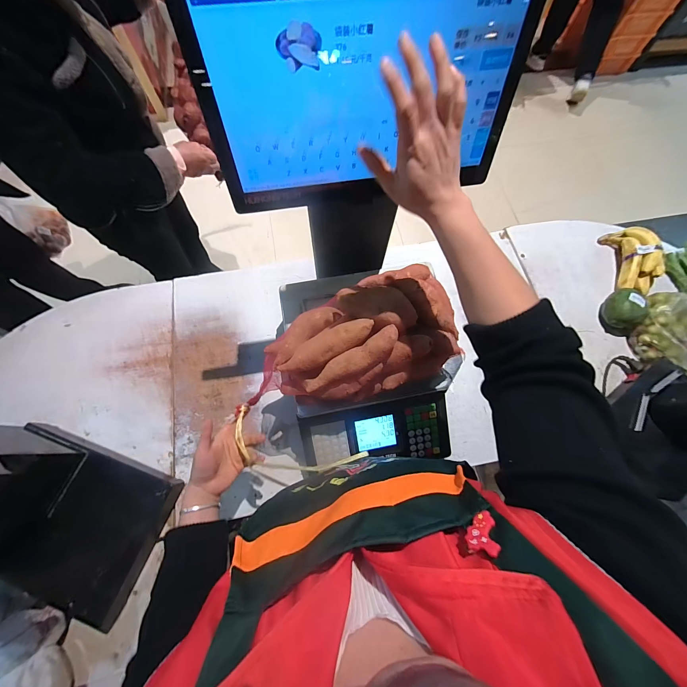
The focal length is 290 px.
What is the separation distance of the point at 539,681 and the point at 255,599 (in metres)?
0.207

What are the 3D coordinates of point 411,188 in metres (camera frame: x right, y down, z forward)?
(0.077, -0.176, 0.333)

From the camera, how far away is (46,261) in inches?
48.85

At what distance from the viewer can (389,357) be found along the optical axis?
494mm

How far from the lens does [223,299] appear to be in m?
0.798

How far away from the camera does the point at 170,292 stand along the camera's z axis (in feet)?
2.642

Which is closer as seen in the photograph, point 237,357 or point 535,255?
point 237,357

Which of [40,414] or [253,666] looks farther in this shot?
[40,414]

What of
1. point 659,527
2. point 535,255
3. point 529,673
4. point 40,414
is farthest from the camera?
point 535,255

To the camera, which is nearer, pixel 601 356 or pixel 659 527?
pixel 659 527

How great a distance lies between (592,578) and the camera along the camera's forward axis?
179mm

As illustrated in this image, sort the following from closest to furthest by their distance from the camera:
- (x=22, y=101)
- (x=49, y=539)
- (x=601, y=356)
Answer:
(x=22, y=101)
(x=49, y=539)
(x=601, y=356)

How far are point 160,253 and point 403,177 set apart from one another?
3.338 ft

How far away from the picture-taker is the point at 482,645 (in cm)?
17.1

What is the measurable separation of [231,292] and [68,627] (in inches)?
29.98

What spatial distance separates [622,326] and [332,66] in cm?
91.4

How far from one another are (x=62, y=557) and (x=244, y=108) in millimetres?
834

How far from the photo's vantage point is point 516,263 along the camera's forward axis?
87.1 cm

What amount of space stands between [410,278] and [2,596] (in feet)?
3.317

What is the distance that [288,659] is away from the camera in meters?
0.195

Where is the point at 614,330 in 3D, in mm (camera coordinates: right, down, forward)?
(725, -34, 785)

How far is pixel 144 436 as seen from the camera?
69.9 cm

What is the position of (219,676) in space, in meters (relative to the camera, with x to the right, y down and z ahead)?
(-0.087, 0.234, 0.207)
